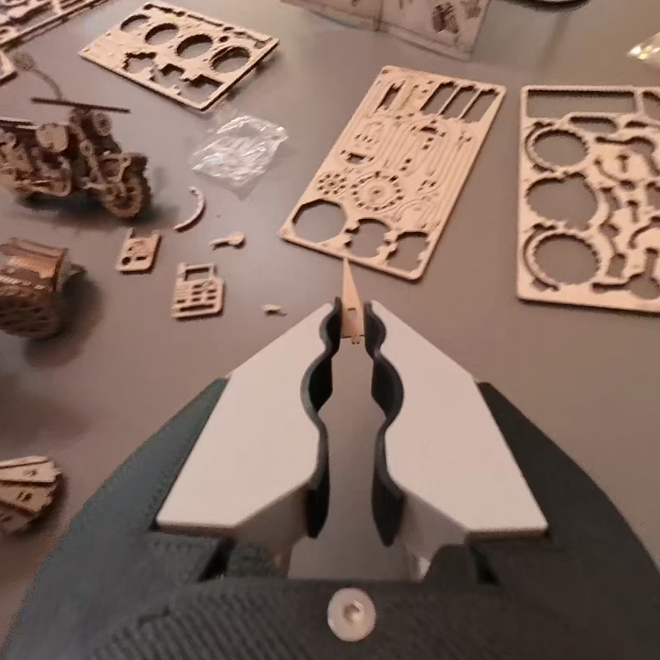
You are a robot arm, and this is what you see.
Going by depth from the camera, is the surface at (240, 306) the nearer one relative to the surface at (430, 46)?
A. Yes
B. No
A
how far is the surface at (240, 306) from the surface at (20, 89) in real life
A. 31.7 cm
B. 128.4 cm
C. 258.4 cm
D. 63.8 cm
A
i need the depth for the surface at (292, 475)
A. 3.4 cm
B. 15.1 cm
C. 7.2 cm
C
